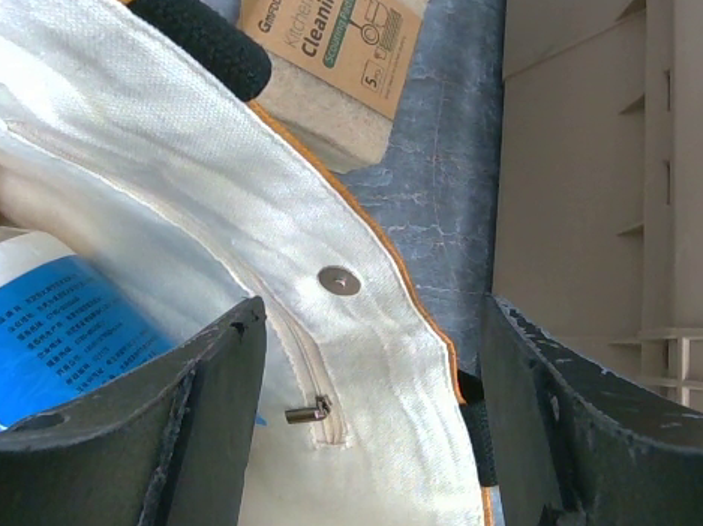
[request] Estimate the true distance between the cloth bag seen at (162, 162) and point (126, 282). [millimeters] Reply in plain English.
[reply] Straight line: 94 millimeters.
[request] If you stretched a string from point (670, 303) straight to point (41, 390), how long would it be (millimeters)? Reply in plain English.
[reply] About 236 millimeters apart.
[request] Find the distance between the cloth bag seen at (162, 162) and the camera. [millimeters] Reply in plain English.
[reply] Depth: 152 millimeters.
